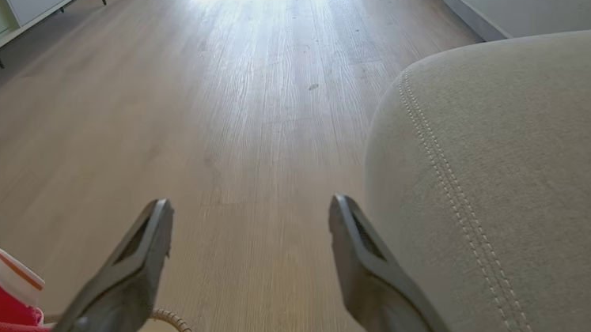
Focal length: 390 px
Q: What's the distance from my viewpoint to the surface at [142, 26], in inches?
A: About 70.4 in from the camera.
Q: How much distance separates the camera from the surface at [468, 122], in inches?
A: The surface at [468, 122] sits about 13.1 in away.
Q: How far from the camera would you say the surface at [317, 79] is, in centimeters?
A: Its depth is about 115.3 cm.
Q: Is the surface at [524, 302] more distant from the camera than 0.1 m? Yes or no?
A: yes
